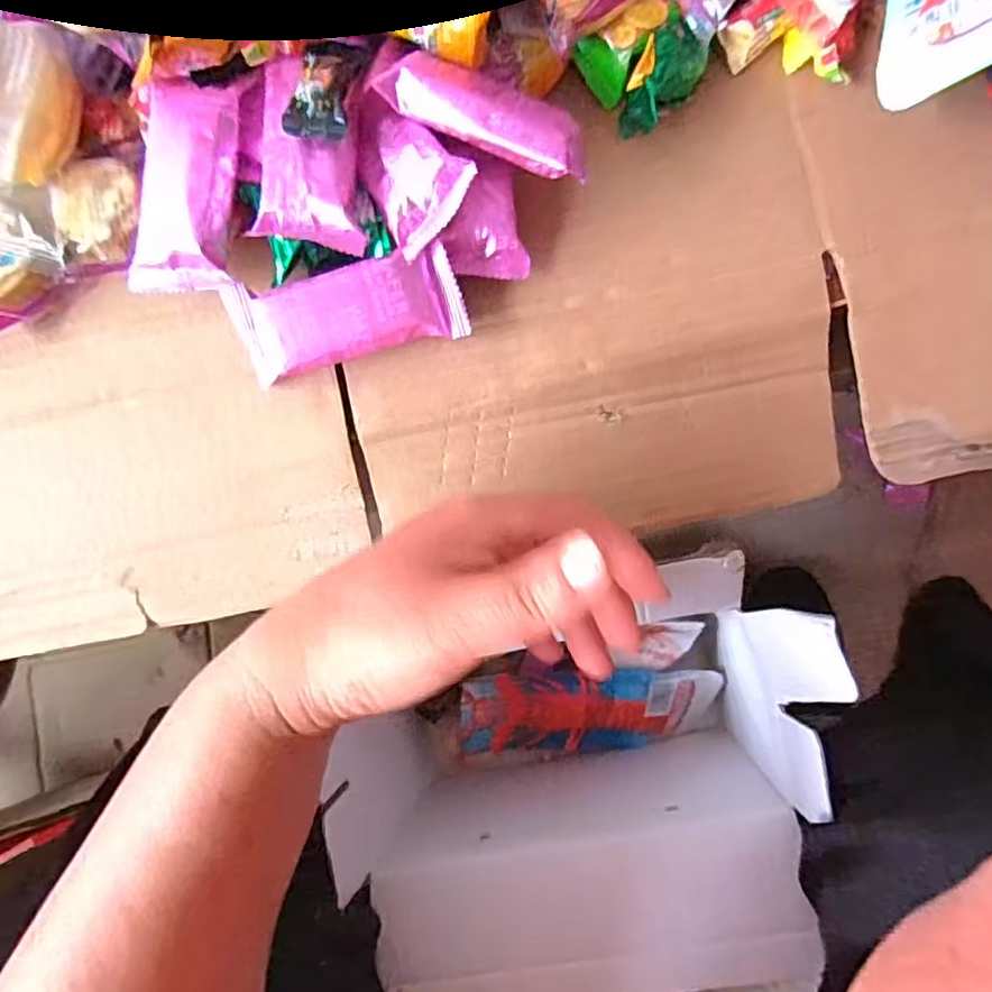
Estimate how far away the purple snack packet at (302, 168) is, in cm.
26.6
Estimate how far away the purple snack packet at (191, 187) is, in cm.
27.7
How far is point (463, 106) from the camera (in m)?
0.251
